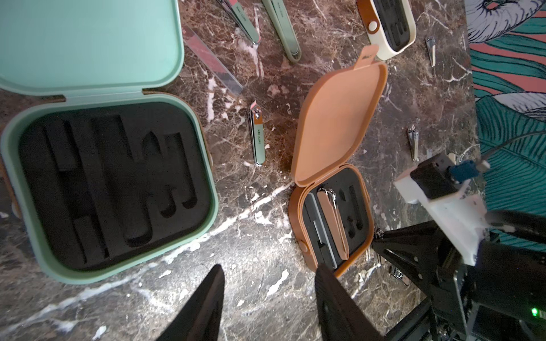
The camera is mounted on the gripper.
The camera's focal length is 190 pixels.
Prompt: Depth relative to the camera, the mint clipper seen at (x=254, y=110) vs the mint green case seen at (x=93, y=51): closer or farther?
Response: Farther

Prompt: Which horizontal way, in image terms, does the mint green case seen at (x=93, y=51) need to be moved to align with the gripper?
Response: Right

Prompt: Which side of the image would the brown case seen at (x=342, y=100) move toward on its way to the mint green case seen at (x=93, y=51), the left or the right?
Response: Left

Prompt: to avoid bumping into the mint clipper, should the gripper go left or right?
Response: Right

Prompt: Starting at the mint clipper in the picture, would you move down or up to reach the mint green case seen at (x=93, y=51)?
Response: Up

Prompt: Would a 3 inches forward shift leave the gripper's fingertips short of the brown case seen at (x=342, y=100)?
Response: Yes

